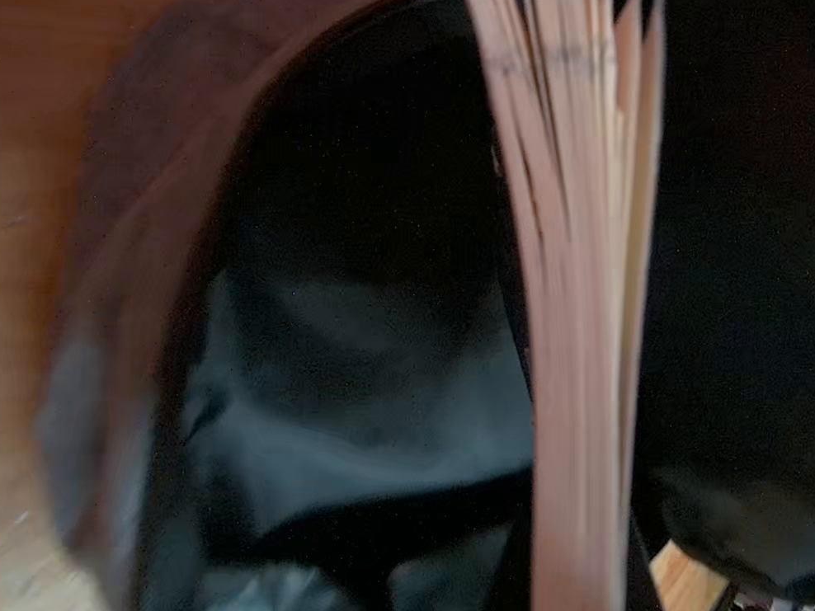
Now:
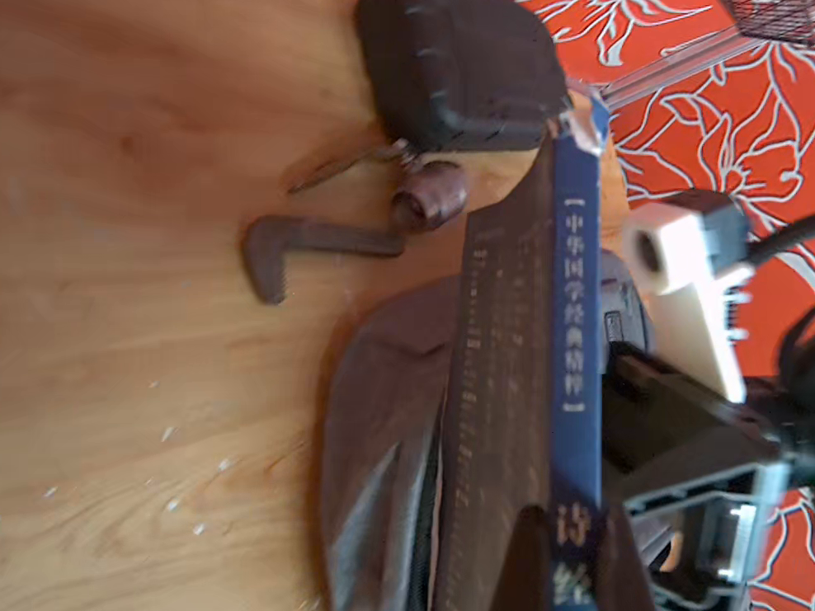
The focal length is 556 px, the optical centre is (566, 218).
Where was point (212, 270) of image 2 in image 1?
out of view
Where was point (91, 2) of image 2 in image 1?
out of view
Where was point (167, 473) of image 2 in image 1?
out of view
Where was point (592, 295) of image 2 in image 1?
moved
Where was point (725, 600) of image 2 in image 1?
moved
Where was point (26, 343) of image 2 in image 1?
out of view
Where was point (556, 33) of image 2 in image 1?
out of view
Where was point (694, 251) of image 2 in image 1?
out of view
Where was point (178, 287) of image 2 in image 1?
out of view
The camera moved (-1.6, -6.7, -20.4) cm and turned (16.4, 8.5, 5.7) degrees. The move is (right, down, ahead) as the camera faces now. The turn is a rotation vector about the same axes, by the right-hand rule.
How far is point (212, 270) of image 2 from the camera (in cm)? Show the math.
Same point in image 1: out of view, so can't triangulate
Depth ≈ 31.3 cm
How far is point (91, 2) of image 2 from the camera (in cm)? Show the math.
Same point in image 1: out of view, so can't triangulate
Depth ≈ 29.6 cm
